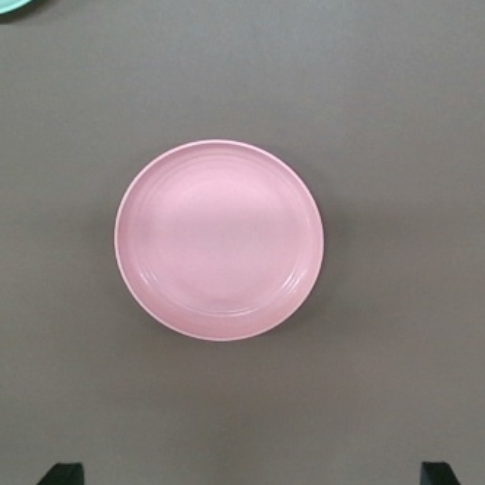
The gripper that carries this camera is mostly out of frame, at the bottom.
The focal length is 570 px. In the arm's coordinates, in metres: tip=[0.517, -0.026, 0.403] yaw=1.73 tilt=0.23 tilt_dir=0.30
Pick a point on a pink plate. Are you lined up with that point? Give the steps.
Pink plate: pixel (219, 238)
Going straight down, the gripper lands at: (264, 192)
Gap right in the image ≈ -0.047 m
Gap up in the image ≈ -0.045 m
Image right, in the arm's axes = (cos(yaw), sin(yaw)) = (cos(1.73), sin(1.73)) = (-0.159, 0.987)
Image up, in the arm's axes = (-sin(yaw), cos(yaw)) = (-0.987, -0.159)
Move = gap right * image right + gap up * image up = -0.047 * (-0.159, 0.987) + (-0.045) * (-0.987, -0.159) = (0.052, -0.039) m
Target = tip + move = (0.517, -0.026) + (0.052, -0.039) = (0.569, -0.065) m
Length of the move = sqrt(0.052^2 + (-0.039)^2) = 0.065 m
Lined up (within 0.02 m)? 0.065 >= 0.02, so no
